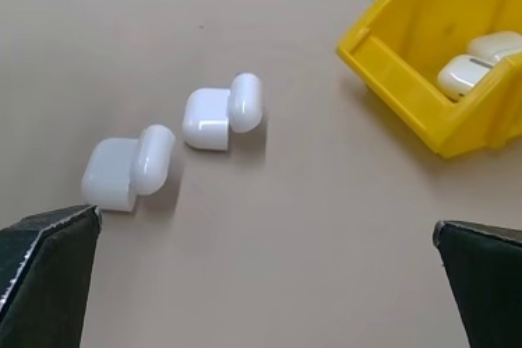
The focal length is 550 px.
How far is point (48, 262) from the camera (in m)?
0.073
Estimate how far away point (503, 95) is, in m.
0.307
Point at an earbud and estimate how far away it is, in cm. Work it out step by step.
Pixel: (214, 111)
Opposite edges: (186, 111), (261, 111)
Size in pixels = 261 − 186 = 75 px
True size ≈ 4.7 cm
Distance from the camera = focal length × true size ÷ size in pixels = 550 × 4.7 ÷ 75 = 34.5 cm
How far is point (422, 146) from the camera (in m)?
0.350
